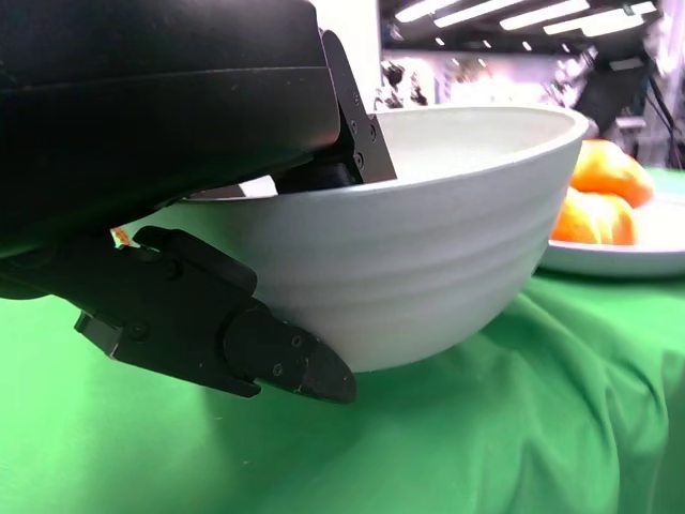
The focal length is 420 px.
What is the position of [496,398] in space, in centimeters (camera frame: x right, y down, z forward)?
(5.7, 5.4, 16.1)

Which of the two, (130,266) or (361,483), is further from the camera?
(361,483)

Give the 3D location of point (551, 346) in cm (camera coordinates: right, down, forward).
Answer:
(9.0, 4.0, 18.6)

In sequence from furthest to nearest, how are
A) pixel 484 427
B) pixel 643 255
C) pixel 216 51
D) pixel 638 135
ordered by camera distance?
pixel 638 135 > pixel 643 255 > pixel 484 427 > pixel 216 51

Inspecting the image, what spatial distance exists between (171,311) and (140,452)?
8.2cm

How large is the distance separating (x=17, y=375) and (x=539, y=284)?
280mm

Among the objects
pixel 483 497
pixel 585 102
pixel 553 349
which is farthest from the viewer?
pixel 585 102

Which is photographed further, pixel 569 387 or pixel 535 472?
pixel 569 387

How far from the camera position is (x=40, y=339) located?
8.62 inches

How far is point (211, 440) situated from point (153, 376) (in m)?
0.054

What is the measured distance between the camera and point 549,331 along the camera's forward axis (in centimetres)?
19.4

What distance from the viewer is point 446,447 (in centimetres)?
14.0

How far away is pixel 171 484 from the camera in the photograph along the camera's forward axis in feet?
0.427

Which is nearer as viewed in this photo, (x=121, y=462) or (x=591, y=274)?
(x=121, y=462)

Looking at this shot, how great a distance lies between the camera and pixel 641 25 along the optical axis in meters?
1.665

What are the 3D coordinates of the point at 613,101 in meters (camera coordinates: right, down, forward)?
(1.152, -0.683, 1.805)

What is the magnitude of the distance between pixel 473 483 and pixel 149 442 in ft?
0.363

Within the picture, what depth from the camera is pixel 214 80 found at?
2.90 inches

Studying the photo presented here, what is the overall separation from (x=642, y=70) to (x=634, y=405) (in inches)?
83.93

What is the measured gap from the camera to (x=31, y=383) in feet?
0.599

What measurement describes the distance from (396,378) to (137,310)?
0.382ft

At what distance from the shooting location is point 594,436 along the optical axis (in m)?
0.142

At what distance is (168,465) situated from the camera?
0.138 metres
